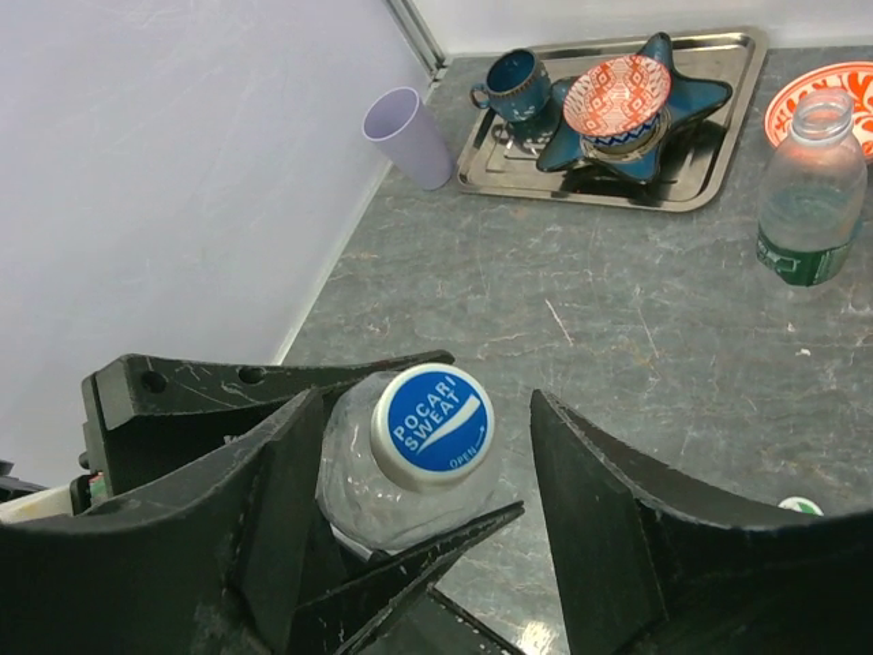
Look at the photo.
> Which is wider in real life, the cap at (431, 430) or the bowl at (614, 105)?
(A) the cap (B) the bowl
(B)
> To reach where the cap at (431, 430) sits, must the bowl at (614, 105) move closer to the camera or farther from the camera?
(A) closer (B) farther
(A)
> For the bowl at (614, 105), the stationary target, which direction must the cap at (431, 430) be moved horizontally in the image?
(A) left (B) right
(B)
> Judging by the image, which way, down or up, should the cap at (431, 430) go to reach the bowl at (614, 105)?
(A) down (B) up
(B)
